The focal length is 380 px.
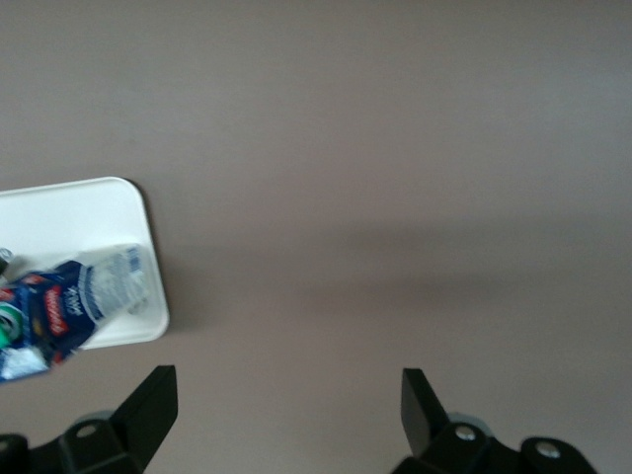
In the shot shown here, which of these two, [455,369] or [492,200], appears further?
[455,369]

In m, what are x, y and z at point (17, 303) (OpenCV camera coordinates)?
(-0.253, 0.055, 0.318)

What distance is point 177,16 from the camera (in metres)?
0.450

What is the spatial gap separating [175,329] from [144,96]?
306 millimetres

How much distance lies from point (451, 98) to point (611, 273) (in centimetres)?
32.7

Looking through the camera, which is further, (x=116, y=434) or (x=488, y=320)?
(x=488, y=320)

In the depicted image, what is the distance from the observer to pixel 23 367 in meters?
0.316

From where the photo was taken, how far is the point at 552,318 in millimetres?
530

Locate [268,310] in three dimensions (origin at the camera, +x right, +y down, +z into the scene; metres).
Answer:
(-0.069, 0.098, 0.522)

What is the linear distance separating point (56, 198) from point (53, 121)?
0.314 ft

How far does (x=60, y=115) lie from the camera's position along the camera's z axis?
0.469 m

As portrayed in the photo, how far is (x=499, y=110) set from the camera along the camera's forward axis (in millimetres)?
476

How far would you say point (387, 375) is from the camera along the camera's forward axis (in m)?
0.543

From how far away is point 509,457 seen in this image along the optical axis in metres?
0.101

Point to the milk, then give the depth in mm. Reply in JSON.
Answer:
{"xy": [74, 301], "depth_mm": 373}

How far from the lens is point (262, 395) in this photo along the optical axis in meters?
0.546

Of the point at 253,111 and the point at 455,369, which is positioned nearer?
the point at 253,111

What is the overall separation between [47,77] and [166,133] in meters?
0.155
